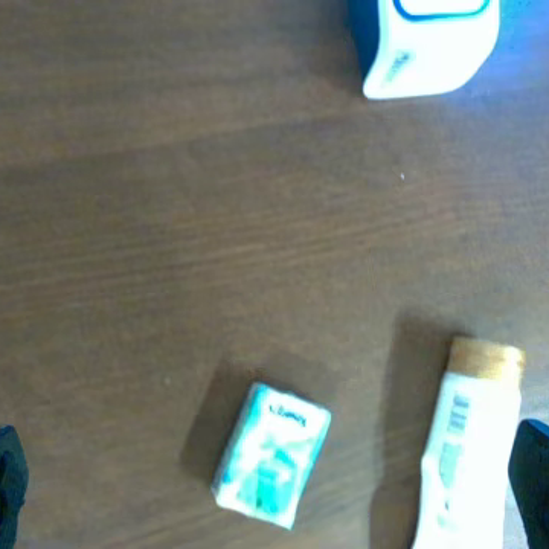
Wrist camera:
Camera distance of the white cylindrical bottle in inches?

13.0

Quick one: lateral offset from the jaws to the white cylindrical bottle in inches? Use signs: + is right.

5.5

